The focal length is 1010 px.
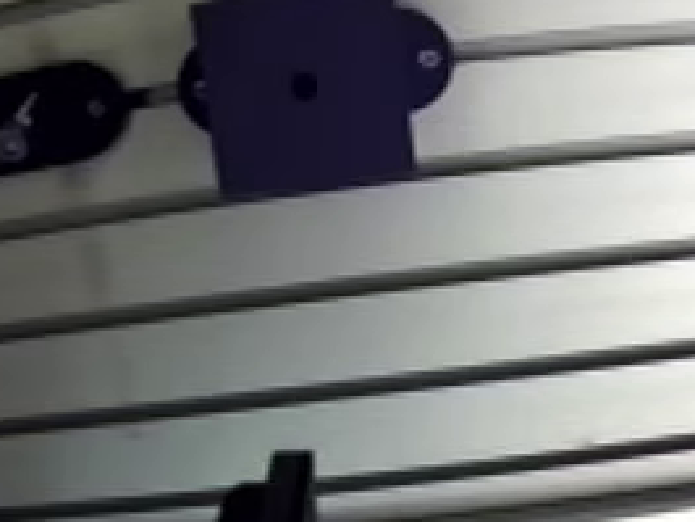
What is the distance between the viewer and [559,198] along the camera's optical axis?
1.465 ft

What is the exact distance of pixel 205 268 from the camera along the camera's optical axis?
0.46 m

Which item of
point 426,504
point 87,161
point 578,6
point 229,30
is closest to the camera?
point 229,30

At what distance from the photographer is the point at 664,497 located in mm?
481

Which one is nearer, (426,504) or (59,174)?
(59,174)

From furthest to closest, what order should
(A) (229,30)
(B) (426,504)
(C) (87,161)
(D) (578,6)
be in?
(B) (426,504) > (C) (87,161) > (D) (578,6) > (A) (229,30)

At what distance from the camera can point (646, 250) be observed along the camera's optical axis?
45.7 centimetres

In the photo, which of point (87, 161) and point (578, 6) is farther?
point (87, 161)

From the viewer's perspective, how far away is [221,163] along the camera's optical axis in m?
0.38

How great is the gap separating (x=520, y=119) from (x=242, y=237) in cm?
13.5

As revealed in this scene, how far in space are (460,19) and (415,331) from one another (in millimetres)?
144

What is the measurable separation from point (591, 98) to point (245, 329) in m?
0.19

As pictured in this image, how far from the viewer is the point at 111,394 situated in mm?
481

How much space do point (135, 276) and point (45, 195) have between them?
2.25 inches

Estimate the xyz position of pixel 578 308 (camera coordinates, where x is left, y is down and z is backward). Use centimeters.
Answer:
(-10.7, 2.1, -46.0)

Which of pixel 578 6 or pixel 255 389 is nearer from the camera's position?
pixel 578 6

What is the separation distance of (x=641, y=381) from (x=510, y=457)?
0.07m

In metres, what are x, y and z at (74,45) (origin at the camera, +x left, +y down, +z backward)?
(0.123, -0.098, -0.438)

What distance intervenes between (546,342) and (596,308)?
0.093 feet

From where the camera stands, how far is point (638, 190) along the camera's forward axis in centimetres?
44.3

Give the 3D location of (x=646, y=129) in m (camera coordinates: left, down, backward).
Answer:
(-0.133, -0.060, -0.435)

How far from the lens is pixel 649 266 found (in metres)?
0.45

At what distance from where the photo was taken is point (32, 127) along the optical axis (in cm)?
43.2
